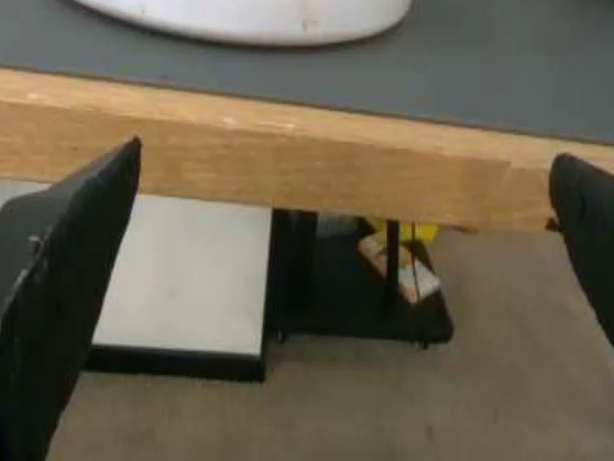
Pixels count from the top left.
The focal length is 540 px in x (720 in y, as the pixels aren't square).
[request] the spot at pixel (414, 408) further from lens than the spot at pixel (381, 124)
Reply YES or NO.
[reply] YES
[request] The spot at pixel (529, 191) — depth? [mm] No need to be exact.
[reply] 191
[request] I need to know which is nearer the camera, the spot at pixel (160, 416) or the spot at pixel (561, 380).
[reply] spot at pixel (160, 416)
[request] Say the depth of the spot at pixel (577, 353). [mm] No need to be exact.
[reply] 1327
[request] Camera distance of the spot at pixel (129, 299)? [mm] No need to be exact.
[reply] 1043
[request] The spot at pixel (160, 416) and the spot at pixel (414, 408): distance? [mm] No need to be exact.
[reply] 511
